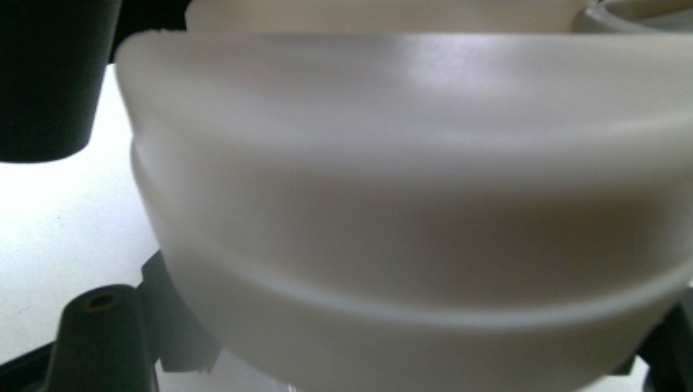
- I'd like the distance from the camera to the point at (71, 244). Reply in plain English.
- The point at (71, 244) appears at a camera distance of 16.6 centimetres.
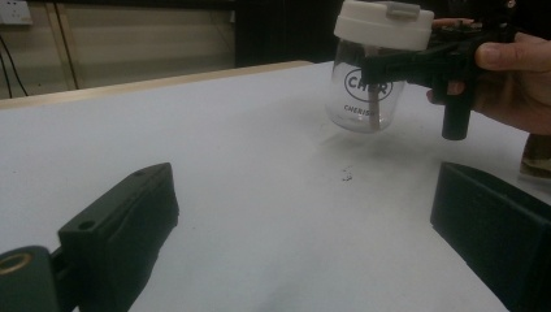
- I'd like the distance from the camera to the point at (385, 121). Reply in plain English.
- The point at (385, 121) appears at a camera distance of 27.7 centimetres.
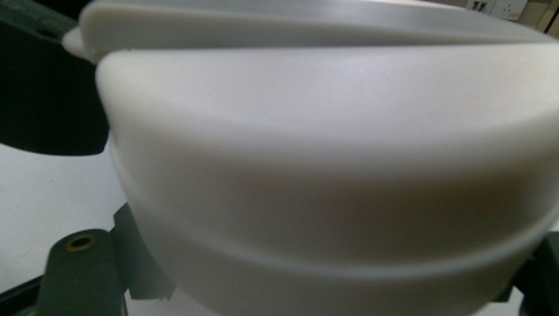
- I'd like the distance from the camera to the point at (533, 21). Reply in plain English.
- The point at (533, 21) appears at a camera distance of 97.1 centimetres.
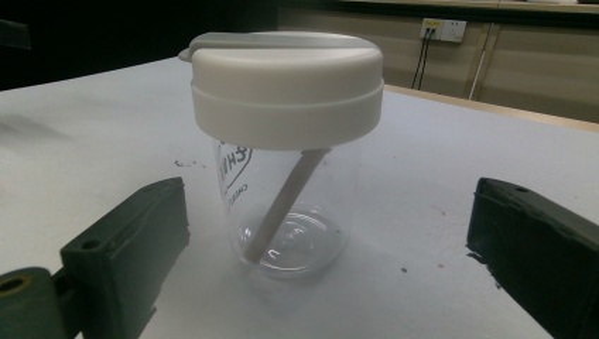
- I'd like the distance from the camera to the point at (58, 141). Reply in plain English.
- The point at (58, 141) appears at a camera distance of 29.9 centimetres.
